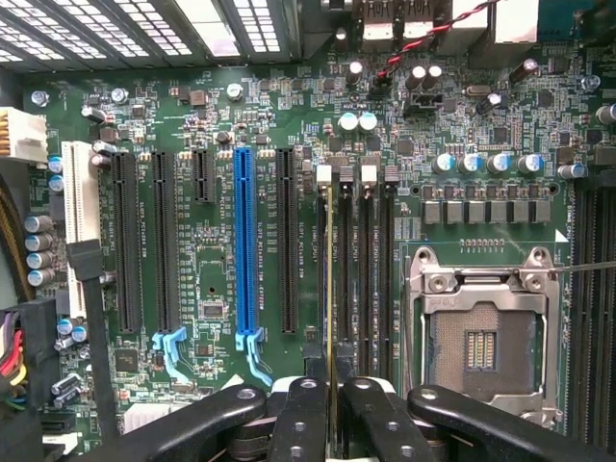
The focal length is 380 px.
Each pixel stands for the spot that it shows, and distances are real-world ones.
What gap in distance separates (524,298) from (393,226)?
72mm

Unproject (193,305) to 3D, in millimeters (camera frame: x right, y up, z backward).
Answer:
(-59, -36, -196)

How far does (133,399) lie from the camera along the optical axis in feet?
0.66

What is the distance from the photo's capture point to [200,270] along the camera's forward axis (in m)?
0.20

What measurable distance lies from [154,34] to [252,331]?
5.47 inches

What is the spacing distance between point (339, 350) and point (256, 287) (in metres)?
0.06

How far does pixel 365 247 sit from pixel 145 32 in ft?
0.44

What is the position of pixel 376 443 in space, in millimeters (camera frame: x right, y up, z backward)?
(14, -42, -77)

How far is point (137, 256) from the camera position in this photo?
191mm

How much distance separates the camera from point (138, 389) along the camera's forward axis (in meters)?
0.20

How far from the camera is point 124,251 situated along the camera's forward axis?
187mm

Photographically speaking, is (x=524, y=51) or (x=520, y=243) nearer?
(x=524, y=51)

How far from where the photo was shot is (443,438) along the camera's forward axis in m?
0.09

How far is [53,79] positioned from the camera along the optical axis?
0.19 meters

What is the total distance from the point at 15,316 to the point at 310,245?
14.2 centimetres

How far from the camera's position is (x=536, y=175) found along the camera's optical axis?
0.18m

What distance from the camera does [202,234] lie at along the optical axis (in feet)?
0.64

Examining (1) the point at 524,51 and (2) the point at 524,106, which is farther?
(2) the point at 524,106

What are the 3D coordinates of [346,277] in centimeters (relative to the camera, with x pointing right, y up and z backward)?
(2.0, -2.1, -18.9)

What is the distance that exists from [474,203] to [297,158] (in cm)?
8.8
